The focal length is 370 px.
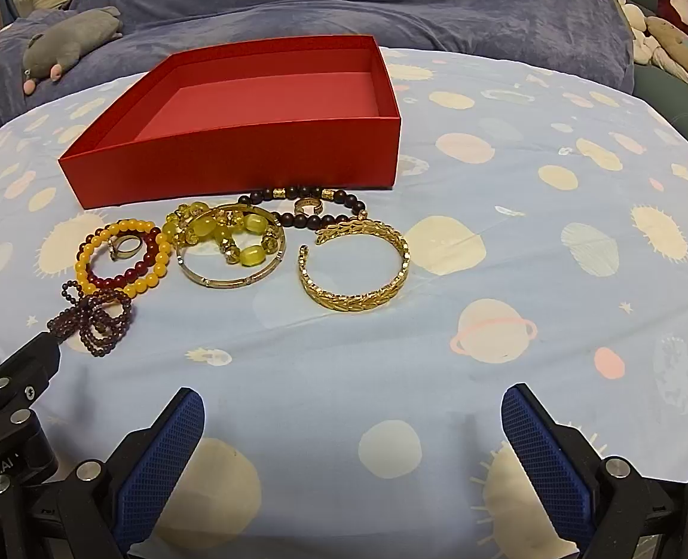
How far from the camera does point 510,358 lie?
154 millimetres

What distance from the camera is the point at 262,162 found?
0.22 meters

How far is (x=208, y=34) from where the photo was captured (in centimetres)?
80.2

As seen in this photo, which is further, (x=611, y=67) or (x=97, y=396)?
(x=611, y=67)

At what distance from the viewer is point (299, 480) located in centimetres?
12.4

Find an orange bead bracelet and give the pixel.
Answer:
(125, 258)

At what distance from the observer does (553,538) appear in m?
0.10

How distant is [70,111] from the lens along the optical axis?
0.41m

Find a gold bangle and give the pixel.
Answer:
(232,246)

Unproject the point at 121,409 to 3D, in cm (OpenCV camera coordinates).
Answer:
(-10.2, 5.8, 13.9)

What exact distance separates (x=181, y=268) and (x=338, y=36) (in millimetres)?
318

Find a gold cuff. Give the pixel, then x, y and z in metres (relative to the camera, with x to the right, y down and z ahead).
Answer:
(355, 270), at (0.006, -0.005, 0.191)

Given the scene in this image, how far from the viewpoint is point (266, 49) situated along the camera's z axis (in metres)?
0.36

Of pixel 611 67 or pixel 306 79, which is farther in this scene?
pixel 611 67

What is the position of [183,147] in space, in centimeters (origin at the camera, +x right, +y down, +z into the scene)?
(-9.9, -8.2, 20.4)

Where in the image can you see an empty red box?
(256, 127)

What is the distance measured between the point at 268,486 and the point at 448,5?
1349 millimetres

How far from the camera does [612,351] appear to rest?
0.15 m

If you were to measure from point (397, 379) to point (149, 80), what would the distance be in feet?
1.23

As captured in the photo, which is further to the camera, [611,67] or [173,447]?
[611,67]

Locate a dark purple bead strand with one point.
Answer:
(98,318)

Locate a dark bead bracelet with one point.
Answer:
(304, 204)

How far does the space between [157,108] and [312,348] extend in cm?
33.8
